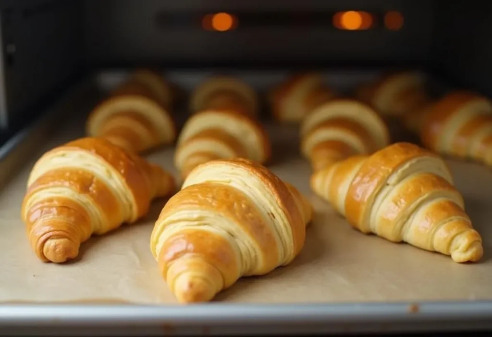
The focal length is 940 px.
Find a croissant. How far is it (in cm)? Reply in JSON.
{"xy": [402, 200], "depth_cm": 67.2}
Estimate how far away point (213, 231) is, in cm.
62.4
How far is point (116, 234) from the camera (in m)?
0.694
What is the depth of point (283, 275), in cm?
64.3
